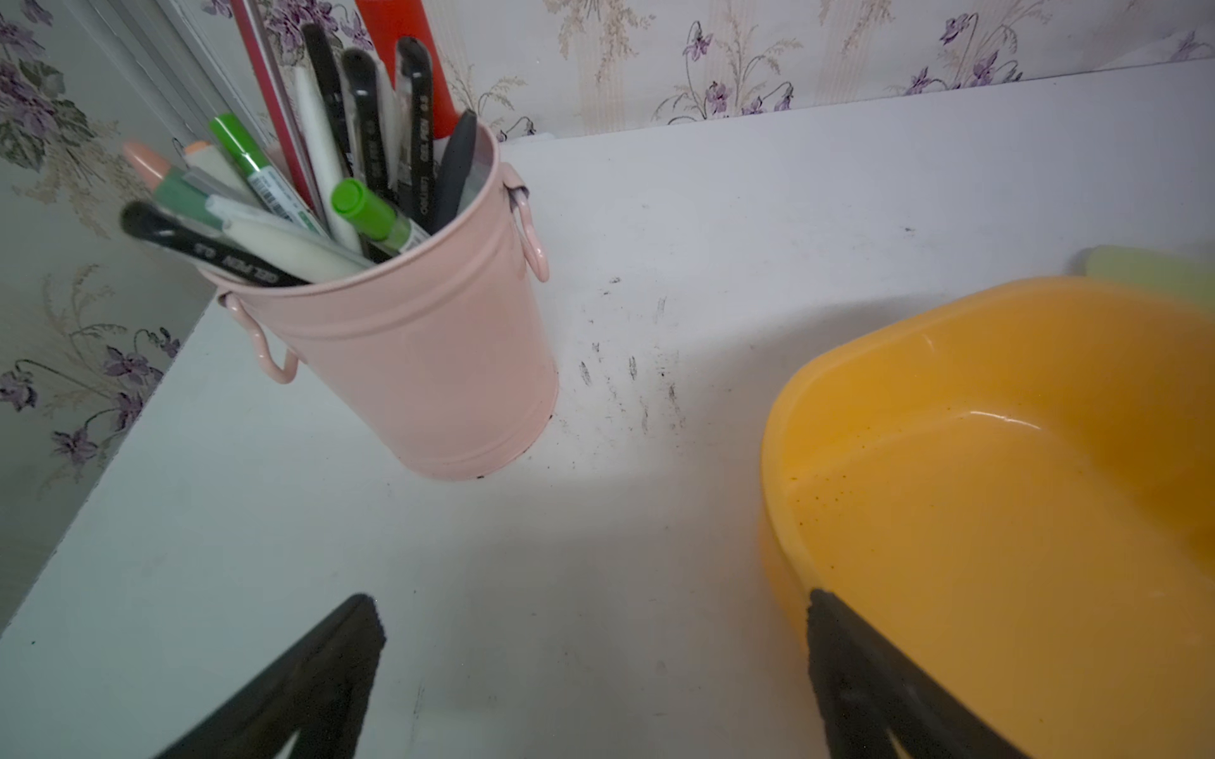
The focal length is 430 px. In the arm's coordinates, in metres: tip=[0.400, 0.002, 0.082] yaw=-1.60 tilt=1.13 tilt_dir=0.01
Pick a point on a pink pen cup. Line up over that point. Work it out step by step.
Pink pen cup: at (419, 336)
Going straight down, the gripper lands at: (620, 656)
Offset right in the picture ≈ -0.054 m
Offset up in the picture ≈ 0.070 m
Picture right, in the arm's axes = (cos(yaw), sin(yaw)) = (cos(-1.60), sin(-1.60)) = (-0.029, -1.000)
Picture up, in the arm's axes = (-sin(yaw), cos(yaw)) = (1.000, -0.029)
Move = offset right · picture right + offset up · picture up = -0.054 · (-0.029, -1.000) + 0.070 · (1.000, -0.029) = (0.072, 0.052) m
Target = tip + move = (0.400, 0.002) + (0.072, 0.052) = (0.472, 0.054) m
Distance to move = √(0.072² + 0.052²) = 0.089 m
Lined up before the move (within 0.02 m)? 0.089 ≥ 0.02, so no
